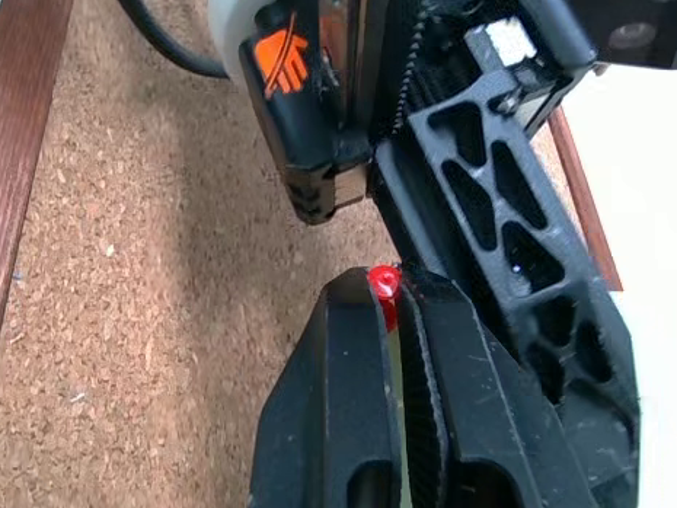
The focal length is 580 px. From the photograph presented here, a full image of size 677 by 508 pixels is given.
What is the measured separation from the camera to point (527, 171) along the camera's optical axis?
99 mm

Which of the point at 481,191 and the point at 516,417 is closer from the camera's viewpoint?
the point at 516,417

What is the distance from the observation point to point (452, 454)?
61mm

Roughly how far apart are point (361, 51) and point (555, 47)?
4.3 centimetres

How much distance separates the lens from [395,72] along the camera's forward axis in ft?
0.284

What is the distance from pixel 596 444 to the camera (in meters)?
0.093

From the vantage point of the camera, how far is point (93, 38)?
172 millimetres

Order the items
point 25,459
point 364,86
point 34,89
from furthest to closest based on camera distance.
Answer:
point 34,89, point 25,459, point 364,86

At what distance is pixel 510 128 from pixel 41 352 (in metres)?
0.111

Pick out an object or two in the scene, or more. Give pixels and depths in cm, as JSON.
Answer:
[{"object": "red pin", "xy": [383, 281], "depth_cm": 9.1}]

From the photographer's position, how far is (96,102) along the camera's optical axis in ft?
0.535

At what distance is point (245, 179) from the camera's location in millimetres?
184

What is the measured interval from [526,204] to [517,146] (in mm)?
10

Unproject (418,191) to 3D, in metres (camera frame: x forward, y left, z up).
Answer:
(0.106, -0.015, 0.012)

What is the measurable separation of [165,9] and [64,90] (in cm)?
5.6

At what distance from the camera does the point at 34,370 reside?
12.6 cm

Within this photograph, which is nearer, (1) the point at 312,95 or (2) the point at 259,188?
(1) the point at 312,95

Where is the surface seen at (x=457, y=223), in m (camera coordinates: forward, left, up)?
(0.098, -0.020, 0.005)
